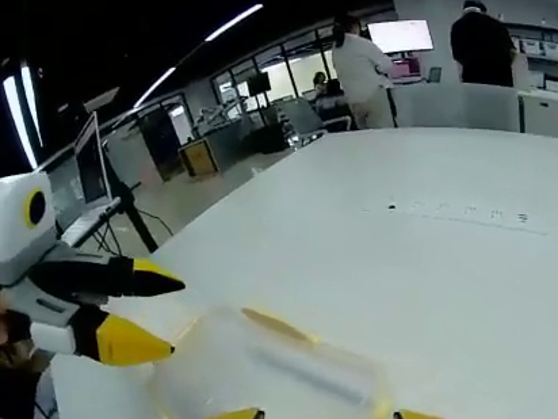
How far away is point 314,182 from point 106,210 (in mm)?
519

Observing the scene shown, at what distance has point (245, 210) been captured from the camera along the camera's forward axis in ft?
2.092

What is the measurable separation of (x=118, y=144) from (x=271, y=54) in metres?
3.468

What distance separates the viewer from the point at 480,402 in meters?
0.134

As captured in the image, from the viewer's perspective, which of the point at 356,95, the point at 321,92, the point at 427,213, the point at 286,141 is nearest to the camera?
the point at 427,213

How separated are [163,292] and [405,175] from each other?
49.6 centimetres

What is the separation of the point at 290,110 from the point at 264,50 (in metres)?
3.390

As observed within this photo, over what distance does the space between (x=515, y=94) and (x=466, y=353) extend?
88.2 cm

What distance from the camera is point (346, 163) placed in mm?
721

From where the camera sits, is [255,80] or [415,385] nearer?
[415,385]

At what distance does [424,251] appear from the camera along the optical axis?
315mm

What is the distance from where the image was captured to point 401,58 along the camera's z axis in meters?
2.215

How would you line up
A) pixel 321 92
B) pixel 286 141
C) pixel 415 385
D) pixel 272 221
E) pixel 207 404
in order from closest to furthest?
pixel 415 385 → pixel 207 404 → pixel 272 221 → pixel 321 92 → pixel 286 141

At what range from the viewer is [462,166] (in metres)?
0.515

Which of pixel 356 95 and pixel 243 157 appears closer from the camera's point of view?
pixel 356 95

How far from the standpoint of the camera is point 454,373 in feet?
0.543

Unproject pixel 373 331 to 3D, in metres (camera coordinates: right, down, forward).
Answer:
(0.087, 0.112, 0.238)

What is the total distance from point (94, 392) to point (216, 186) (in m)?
3.660

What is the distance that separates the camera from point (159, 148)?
5.636 m

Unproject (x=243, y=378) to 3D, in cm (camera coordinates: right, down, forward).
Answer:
(-4.0, 15.9, 23.8)

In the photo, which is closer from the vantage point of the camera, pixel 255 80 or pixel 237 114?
pixel 255 80

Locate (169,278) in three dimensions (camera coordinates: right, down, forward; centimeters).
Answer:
(-9.4, 5.4, 22.7)

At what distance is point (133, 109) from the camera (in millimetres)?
5298
